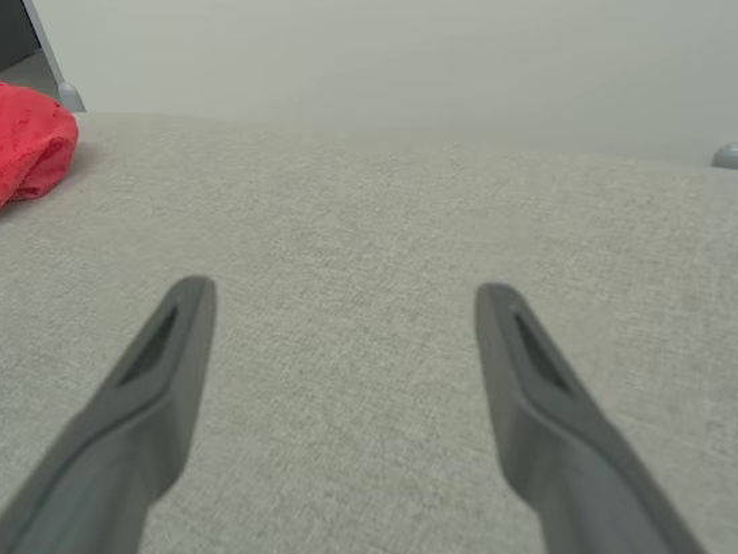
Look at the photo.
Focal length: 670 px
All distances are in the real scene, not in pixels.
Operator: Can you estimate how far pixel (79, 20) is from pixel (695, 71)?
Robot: 85.0 cm
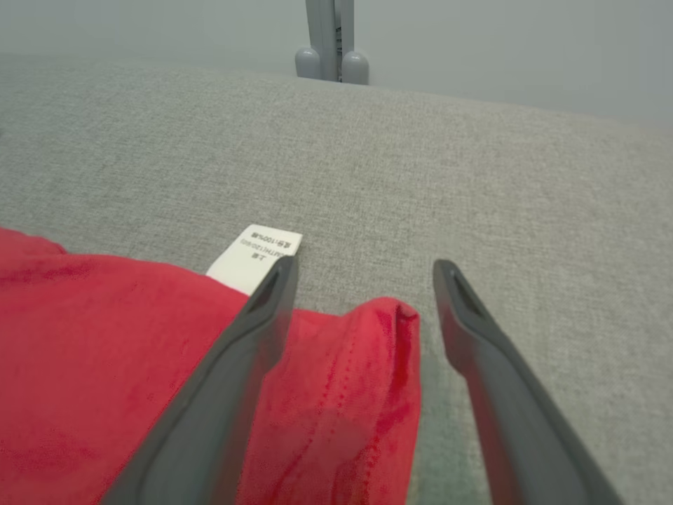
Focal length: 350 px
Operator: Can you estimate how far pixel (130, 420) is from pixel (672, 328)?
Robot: 20.0 cm
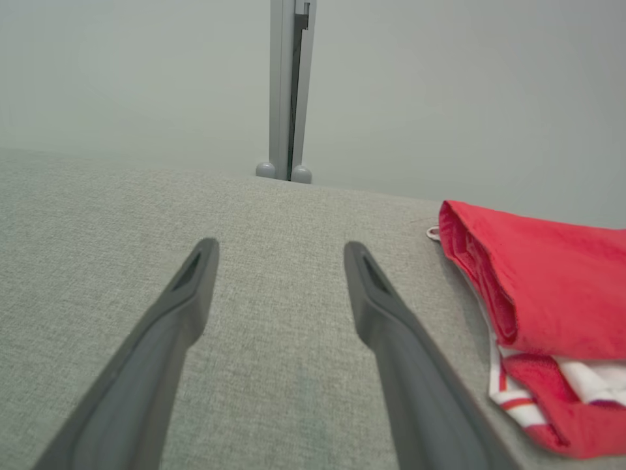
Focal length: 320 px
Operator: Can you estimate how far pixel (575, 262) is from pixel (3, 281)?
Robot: 34.2 cm
